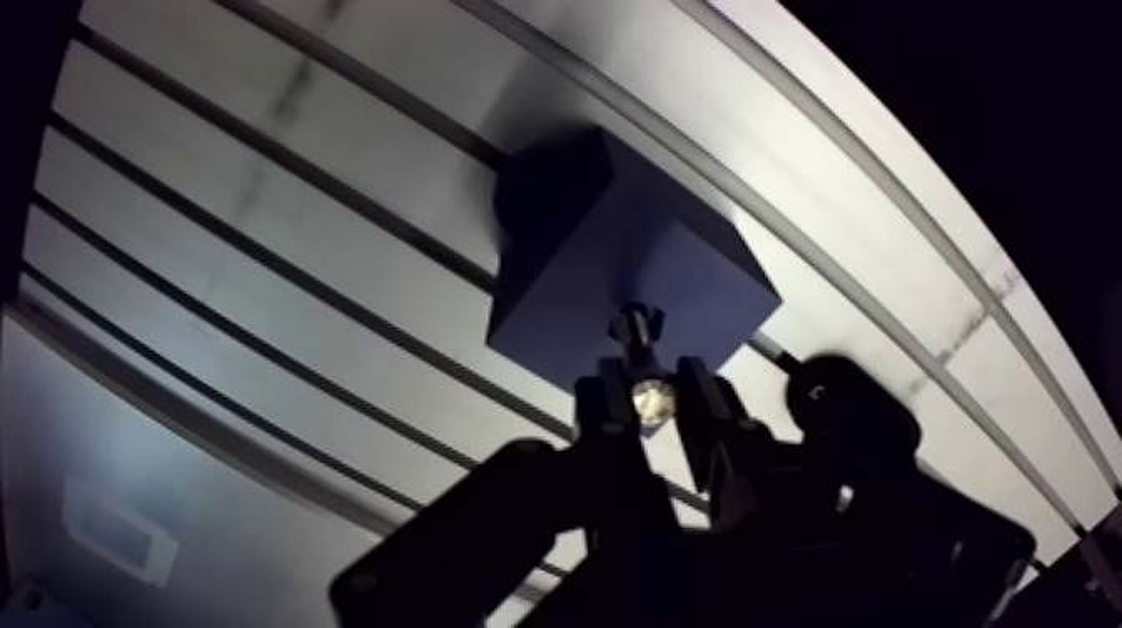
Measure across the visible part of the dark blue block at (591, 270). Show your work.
True size: about 10.9 cm
Endpoints: (495, 197), (717, 366)
Apparent size = sqrt((717 - 495)^2 + (366 - 197)^2) = 279 px
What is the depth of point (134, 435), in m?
0.332
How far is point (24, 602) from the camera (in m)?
0.426
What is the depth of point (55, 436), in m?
0.340
